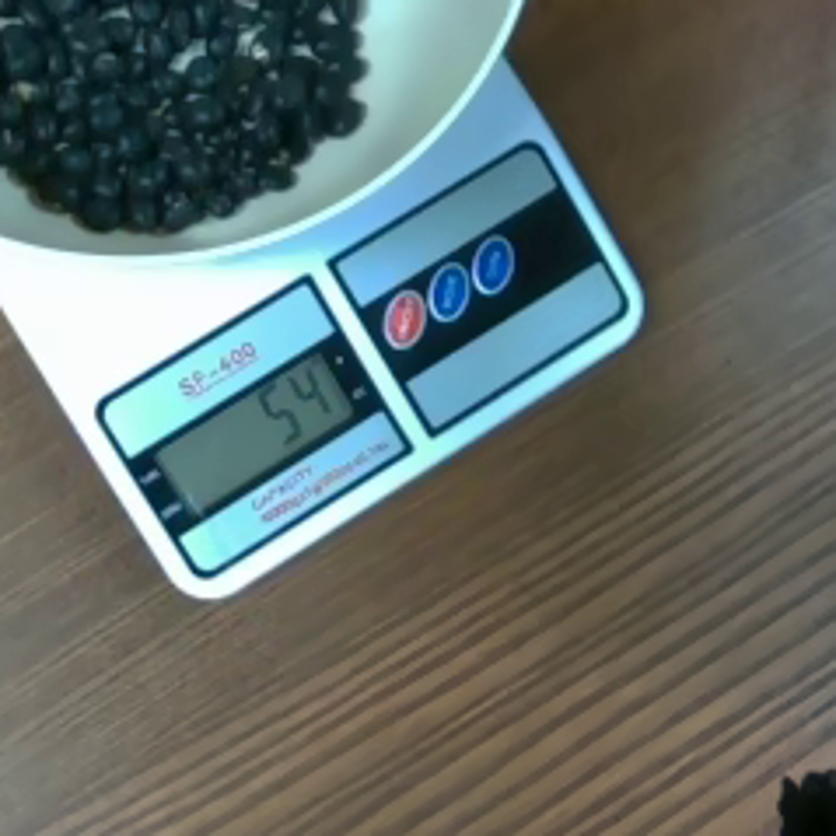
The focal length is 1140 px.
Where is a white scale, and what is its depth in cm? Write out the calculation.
Position in the image: (278, 376)
Endpoints: (78, 432), (555, 140)
Apparent size = sqrt((555 - 78)^2 + (432 - 140)^2) = 559 px
Physical size ≈ 15.2 cm
Depth = focal length * physical size / apparent size = 1140 * 15.2 / 559 = 31.0 cm
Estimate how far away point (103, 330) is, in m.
0.299
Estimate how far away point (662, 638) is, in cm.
32.8
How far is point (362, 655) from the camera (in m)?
0.321
